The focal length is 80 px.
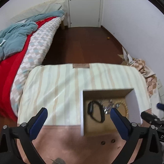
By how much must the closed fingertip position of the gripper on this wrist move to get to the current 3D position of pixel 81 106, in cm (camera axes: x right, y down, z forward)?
(0.5, 2.0, 5.5)

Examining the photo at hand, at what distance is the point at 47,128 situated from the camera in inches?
7.82

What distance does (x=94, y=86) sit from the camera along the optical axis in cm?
29.3

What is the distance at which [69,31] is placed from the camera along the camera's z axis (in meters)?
1.570

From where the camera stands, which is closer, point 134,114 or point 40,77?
point 134,114

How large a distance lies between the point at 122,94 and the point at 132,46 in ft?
3.519

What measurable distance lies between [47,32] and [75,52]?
0.571 meters

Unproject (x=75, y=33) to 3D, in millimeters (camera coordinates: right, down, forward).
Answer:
(-130, -1125, 1517)

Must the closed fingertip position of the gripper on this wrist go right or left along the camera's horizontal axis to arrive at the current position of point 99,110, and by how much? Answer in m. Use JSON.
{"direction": "right", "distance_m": 0.066}

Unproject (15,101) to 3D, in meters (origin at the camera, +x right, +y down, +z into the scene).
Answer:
(-0.283, 0.079, 0.227)

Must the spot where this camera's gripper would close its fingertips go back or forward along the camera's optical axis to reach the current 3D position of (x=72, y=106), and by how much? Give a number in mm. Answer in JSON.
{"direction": "forward", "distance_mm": 119}

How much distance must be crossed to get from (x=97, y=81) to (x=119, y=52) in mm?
1165

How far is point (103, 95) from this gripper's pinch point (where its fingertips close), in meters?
0.135

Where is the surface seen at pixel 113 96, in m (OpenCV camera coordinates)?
(0.113, 0.052, 0.257)

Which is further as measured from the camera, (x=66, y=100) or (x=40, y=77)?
(x=40, y=77)

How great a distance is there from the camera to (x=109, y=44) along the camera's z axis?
4.205ft

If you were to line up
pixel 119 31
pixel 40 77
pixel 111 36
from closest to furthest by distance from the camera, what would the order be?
1. pixel 40 77
2. pixel 119 31
3. pixel 111 36

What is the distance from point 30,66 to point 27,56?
0.087 meters

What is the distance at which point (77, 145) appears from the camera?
0.597ft

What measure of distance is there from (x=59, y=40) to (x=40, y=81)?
1.315 m

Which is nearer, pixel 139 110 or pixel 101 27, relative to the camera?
pixel 139 110

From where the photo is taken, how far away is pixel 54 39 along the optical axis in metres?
1.351

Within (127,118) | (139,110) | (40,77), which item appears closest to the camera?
(139,110)

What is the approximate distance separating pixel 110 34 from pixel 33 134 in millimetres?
1977

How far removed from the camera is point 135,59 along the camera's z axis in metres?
0.743

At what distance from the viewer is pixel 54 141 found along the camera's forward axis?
181 millimetres

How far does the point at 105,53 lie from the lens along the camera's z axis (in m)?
1.118
